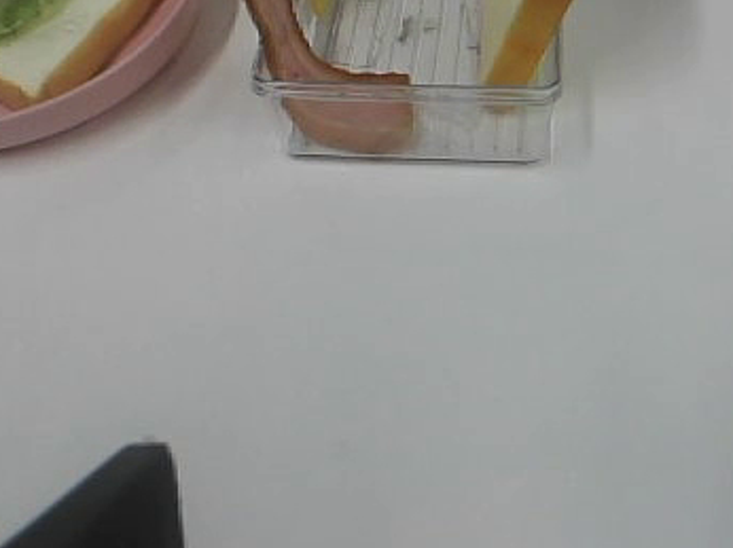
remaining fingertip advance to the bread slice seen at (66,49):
40 centimetres
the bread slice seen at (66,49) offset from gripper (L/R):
Left 18 centimetres
